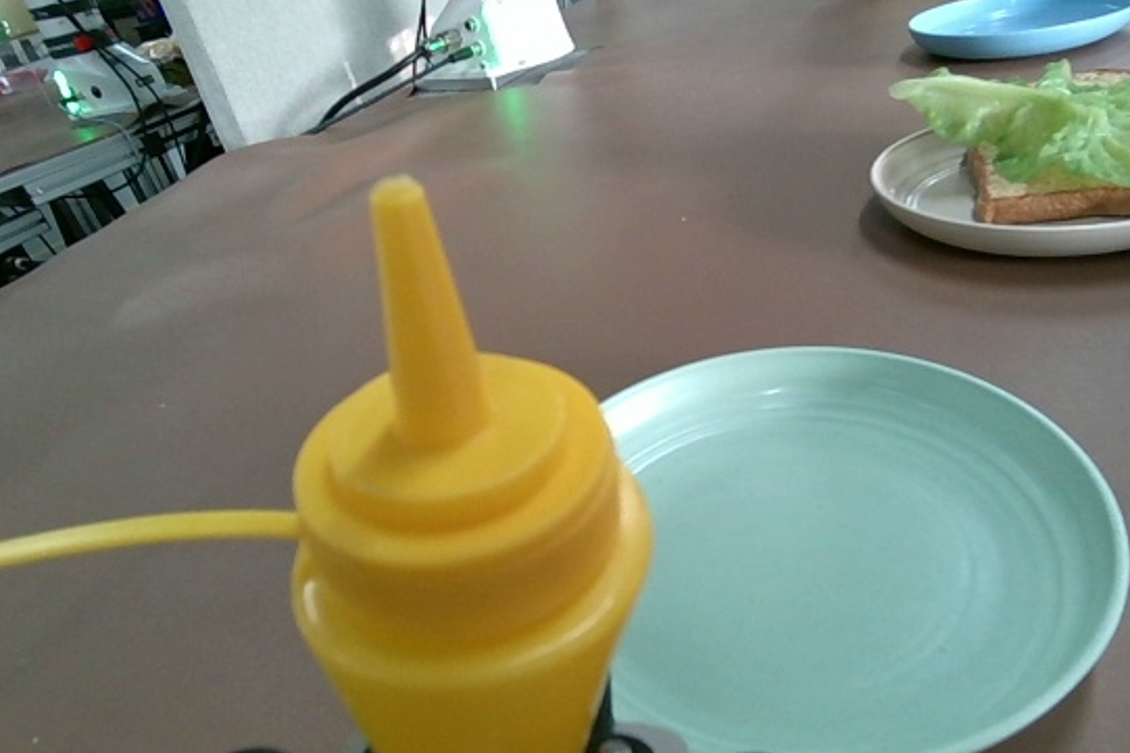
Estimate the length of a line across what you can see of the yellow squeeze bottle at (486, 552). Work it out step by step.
Actual span: about 3.8 cm
Opposite edges: (297, 499), (637, 595)
Apparent span = sqrt((637 - 297)^2 + (595 - 499)^2) = 353 px
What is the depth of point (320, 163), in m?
0.89
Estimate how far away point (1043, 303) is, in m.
0.39
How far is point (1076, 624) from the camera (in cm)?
22.1
